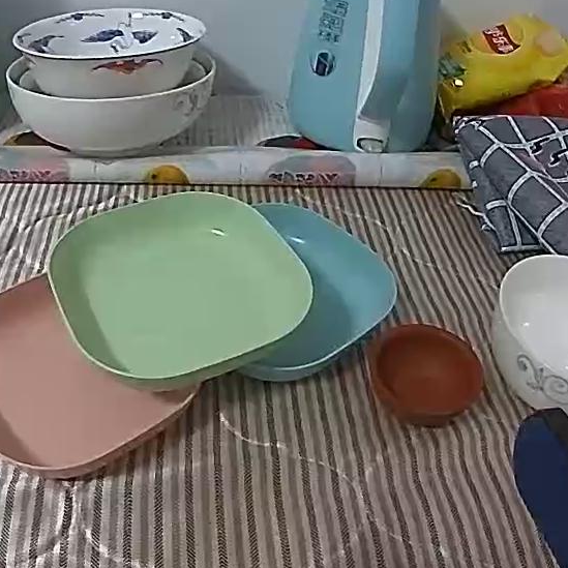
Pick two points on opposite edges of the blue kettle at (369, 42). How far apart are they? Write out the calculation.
True span: about 13.4 cm
Endpoints: (301, 30), (439, 55)
Span in pixels = sqrt((439 - 301)^2 + (55 - 30)^2) = 140 px
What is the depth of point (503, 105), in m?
0.639
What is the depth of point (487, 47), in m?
0.646
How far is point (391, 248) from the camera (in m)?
0.507
